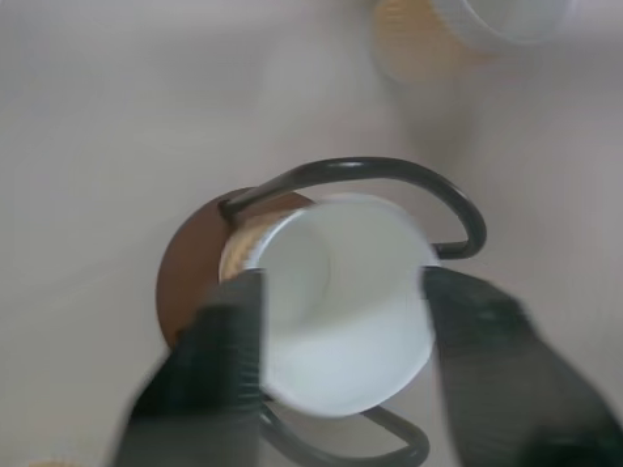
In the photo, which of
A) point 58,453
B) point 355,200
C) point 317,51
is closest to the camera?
point 355,200

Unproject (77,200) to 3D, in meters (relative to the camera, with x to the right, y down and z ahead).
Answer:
(-0.110, -0.016, 0.240)

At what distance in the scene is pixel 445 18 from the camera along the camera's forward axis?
230 mm

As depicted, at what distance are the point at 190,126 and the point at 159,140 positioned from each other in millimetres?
18

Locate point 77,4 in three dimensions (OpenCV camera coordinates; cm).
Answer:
(-11.4, -11.2, 24.7)

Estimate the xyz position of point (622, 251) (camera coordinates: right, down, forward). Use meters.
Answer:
(0.224, 0.013, 0.377)

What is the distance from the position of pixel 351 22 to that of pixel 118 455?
28.5 centimetres

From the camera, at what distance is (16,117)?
23.4 centimetres

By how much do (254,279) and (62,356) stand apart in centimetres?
17.3

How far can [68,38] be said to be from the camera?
24.4 centimetres

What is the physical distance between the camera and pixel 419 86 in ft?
1.034

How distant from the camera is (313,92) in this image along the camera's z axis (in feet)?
0.948

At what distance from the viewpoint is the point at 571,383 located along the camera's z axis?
0.070 metres

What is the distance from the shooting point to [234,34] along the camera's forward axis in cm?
27.5

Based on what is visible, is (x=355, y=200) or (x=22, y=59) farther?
(x=22, y=59)

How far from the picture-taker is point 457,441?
0.074m

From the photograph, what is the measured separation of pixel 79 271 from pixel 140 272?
0.028 meters

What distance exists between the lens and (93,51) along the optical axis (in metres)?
0.248

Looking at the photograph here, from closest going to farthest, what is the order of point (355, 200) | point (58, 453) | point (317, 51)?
point (355, 200), point (58, 453), point (317, 51)

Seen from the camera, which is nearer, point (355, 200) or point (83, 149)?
point (355, 200)

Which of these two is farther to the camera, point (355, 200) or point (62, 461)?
point (62, 461)

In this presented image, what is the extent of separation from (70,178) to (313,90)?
13.6cm
